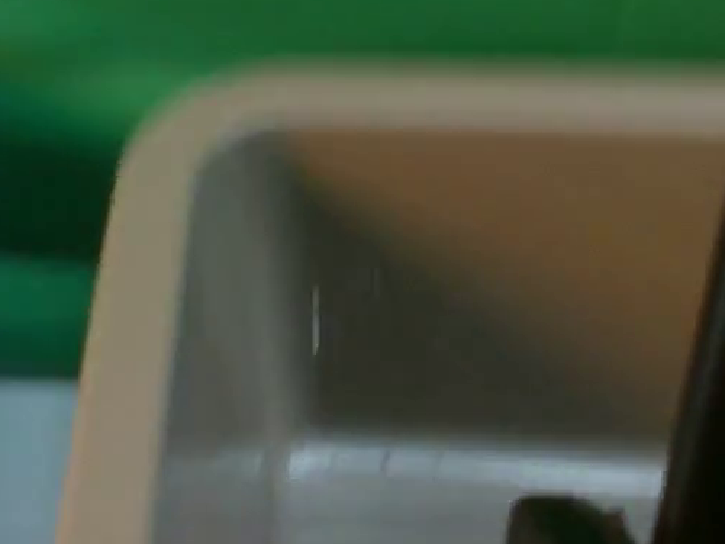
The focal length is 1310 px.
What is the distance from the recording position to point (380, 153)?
0.221m

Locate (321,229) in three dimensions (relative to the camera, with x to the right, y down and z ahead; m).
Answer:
(-0.007, -0.007, 0.232)

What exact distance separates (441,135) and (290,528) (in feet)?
0.289

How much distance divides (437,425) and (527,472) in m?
0.021

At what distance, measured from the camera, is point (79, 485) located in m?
0.180

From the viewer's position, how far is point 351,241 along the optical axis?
234 millimetres

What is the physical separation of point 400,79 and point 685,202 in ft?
0.170

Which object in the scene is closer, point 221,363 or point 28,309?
point 221,363

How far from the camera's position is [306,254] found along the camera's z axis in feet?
0.771

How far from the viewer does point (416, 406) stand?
0.264m

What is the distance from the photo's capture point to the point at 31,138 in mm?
250

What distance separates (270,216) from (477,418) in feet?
0.222

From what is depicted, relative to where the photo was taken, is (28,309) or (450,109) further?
(28,309)

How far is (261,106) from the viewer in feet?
0.725

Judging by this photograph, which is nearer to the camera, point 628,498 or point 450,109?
point 450,109

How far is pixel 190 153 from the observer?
0.710 feet

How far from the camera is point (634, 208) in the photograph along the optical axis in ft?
0.759

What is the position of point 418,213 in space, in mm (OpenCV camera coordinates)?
(9, -10, 229)

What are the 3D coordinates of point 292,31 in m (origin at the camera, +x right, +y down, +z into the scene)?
(-0.012, -0.042, 0.230)

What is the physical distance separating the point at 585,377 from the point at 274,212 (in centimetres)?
7.2

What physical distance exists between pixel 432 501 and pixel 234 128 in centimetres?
9.3
